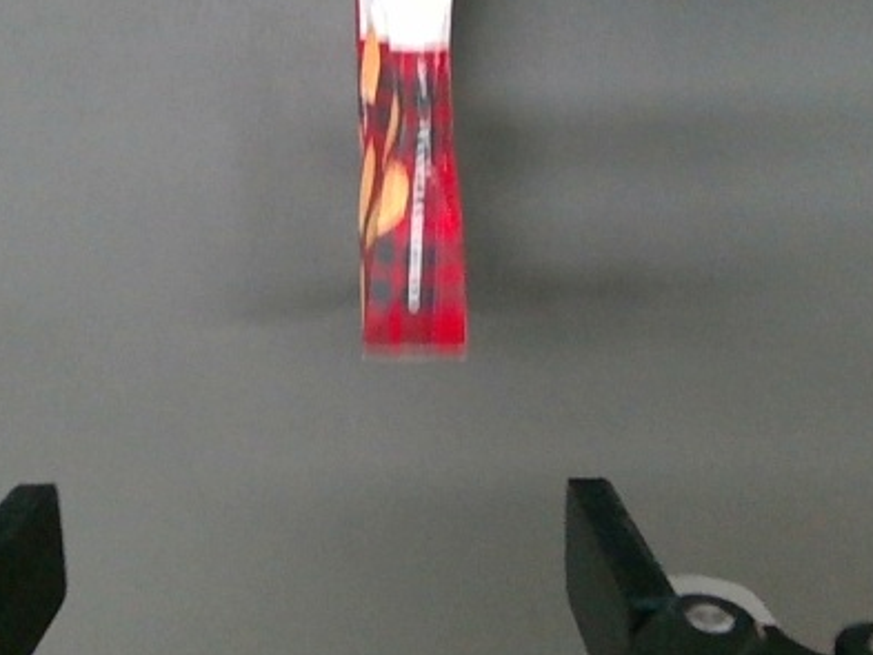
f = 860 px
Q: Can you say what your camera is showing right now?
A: A red checked package with yellow-orange shapes lies on a plain grey surface, with two dark gripper fingers at the bottom of the view.
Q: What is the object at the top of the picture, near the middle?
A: It is a narrow red package with a checked pattern and yellow-orange shapes on it.
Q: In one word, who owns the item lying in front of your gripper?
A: Unknown
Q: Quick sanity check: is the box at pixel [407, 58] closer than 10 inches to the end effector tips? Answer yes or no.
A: Yes.
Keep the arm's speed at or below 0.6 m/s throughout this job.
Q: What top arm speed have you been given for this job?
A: The top arm speed is 0.6 m/s.
